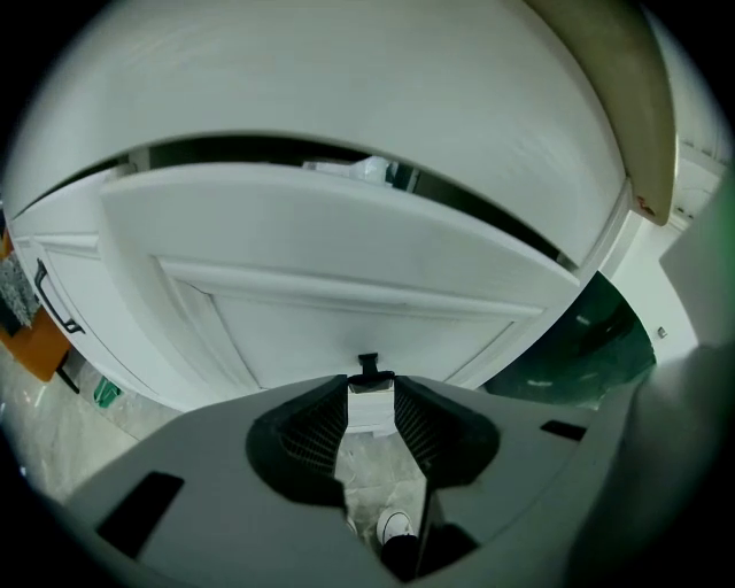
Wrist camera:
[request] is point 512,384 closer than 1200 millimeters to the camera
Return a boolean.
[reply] true
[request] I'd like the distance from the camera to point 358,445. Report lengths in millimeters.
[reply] 439 millimeters
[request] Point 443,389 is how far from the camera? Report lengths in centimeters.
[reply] 7 centimeters
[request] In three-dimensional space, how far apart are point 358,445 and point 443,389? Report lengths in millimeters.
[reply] 572 millimeters
